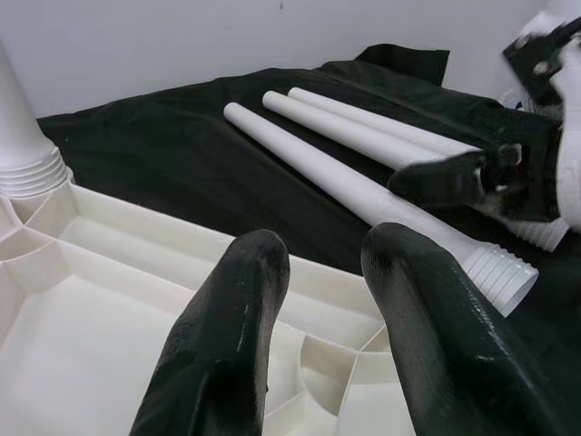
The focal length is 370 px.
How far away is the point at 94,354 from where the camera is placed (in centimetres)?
21.5

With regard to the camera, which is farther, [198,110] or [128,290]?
[198,110]

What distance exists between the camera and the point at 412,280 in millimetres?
71

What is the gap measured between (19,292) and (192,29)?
0.436 meters

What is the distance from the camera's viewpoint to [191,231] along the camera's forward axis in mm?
282

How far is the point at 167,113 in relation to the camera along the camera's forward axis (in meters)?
0.483

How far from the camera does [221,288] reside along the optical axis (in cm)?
6.9

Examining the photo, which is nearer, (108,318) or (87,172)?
(108,318)

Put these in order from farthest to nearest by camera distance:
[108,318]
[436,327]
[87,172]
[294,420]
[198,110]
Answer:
[198,110], [87,172], [108,318], [294,420], [436,327]

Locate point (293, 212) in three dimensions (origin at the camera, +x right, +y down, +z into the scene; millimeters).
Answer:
(-1, -5, 330)

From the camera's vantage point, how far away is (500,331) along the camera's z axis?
58 millimetres

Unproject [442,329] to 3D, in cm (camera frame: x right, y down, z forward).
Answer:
(2.4, 1.8, 6.0)

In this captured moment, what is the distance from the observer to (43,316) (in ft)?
0.766

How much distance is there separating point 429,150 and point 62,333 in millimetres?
346

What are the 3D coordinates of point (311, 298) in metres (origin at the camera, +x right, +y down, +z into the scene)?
(0.012, 0.055, 0.255)

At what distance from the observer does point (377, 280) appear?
92mm

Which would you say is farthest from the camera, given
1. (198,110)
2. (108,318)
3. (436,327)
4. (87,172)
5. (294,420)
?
(198,110)

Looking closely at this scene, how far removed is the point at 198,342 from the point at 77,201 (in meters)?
0.316

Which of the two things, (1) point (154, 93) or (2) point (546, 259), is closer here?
(2) point (546, 259)

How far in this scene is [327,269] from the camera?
0.793ft

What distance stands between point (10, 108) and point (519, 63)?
0.346 metres

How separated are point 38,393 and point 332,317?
0.172 m

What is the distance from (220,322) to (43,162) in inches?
12.30
